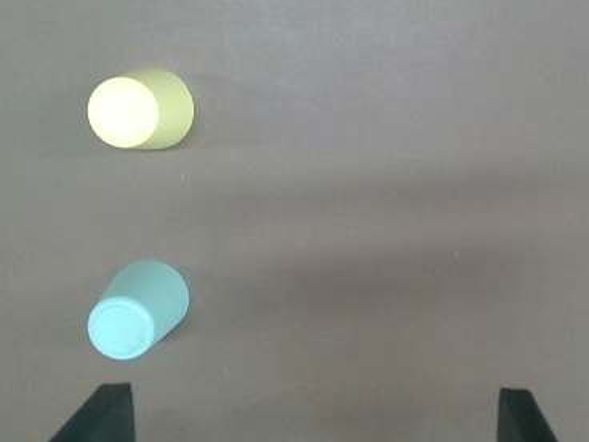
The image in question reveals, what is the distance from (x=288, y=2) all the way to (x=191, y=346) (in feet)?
1.128

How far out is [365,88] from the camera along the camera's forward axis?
0.565 metres

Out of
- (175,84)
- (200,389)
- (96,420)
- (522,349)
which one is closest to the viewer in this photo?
(96,420)

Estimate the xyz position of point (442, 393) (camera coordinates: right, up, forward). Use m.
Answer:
(0.148, -0.172, 0.618)

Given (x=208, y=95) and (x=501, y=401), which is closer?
(x=501, y=401)

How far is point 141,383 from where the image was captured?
0.645 metres

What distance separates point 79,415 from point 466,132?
0.485 m

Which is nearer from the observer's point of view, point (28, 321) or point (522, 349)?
point (522, 349)

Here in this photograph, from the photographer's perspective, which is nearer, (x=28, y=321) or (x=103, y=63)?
(x=103, y=63)

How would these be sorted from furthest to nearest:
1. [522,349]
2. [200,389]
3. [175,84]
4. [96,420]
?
[200,389]
[522,349]
[175,84]
[96,420]

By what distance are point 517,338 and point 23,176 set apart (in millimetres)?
501

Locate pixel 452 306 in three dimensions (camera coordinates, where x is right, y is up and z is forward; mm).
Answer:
(154, -84, 599)

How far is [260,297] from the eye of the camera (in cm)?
61.5

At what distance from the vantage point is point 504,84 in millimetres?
551

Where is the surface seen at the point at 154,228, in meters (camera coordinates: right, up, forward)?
(-0.132, -0.006, 0.611)

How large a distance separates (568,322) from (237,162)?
14.11 inches

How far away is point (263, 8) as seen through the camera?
1.833 ft

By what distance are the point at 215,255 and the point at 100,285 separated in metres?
0.117

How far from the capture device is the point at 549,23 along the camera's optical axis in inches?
21.12

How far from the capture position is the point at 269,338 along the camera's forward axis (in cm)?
62.3

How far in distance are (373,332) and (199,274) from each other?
0.178 m

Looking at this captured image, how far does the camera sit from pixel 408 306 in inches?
23.75

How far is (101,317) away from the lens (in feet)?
1.784
